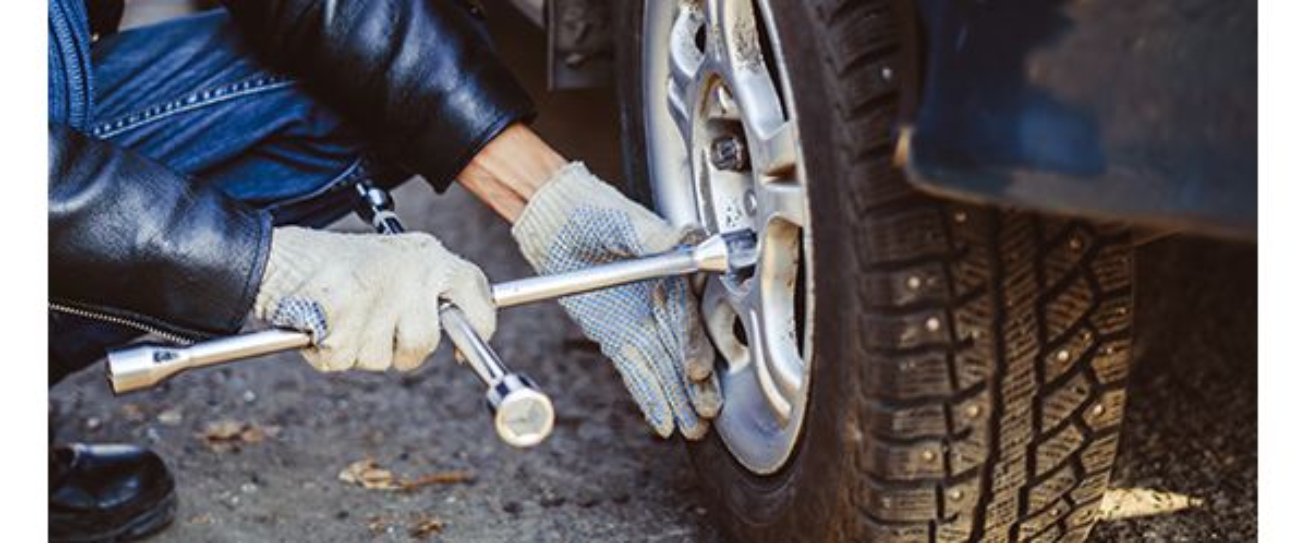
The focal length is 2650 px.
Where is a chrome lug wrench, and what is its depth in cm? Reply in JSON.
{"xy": [482, 360], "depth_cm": 144.6}
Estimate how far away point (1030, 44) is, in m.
1.234
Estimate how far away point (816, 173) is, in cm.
139.9
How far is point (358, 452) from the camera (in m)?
1.952
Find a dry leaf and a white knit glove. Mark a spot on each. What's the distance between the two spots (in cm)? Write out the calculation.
Dry leaf: pixel (393, 480), depth ~ 189.0 cm
White knit glove: pixel (633, 308), depth ~ 165.4 cm
Difference in the image plane ~ 21.4 cm
Depth difference = 189.0 - 165.4 = 23.6 cm
Total distance = sqrt(difference in the image plane**2 + depth difference**2) = sqrt(21.4**2 + 23.6**2) = 31.9 cm
